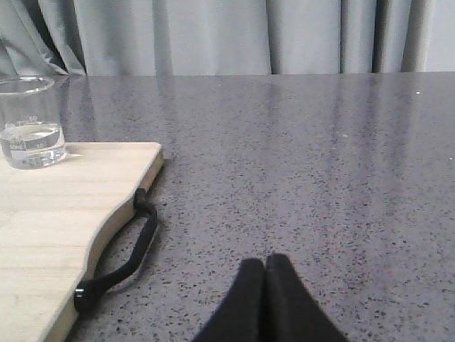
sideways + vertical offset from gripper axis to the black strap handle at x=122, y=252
You'd move 8.9 centimeters left and 7.1 centimeters down.
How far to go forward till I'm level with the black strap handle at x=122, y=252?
Approximately 13.8 centimeters.
